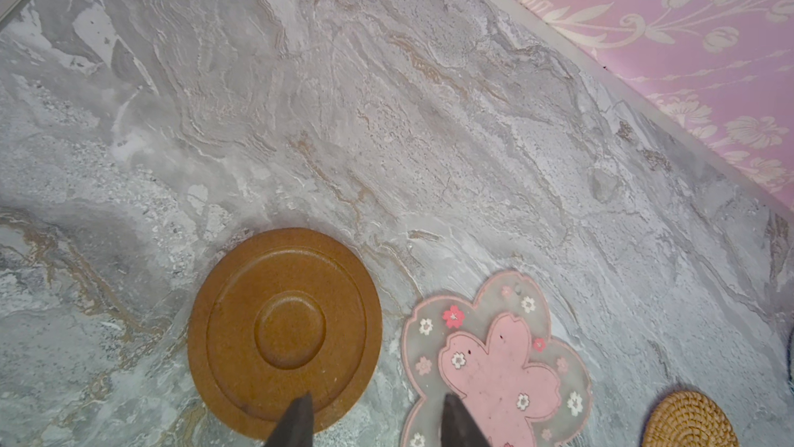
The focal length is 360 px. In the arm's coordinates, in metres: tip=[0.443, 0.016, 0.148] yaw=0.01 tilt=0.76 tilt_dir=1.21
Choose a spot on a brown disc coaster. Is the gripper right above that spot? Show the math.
Brown disc coaster: pixel (286, 313)
Where the gripper would land: (306, 350)
Offset right in the picture ≈ -0.013 m
Offset up in the picture ≈ 0.020 m
Picture right, in the arm's axes = (cos(yaw), sin(yaw)) = (cos(0.01), sin(0.01)) = (1.000, 0.010)
Picture up, in the arm's axes = (-sin(yaw), cos(yaw)) = (-0.010, 1.000)
Move = offset right × picture right + offset up × picture up = -0.013 × (1.000, 0.010) + 0.020 × (-0.010, 1.000) = (-0.013, 0.020) m
Target = tip + move = (0.443, 0.016) + (-0.013, 0.020) = (0.430, 0.036) m
Distance to move = √((-0.013)² + 0.020²) = 0.024 m
Lined up (within 0.02 m)? 0.024 ≥ 0.02, so no
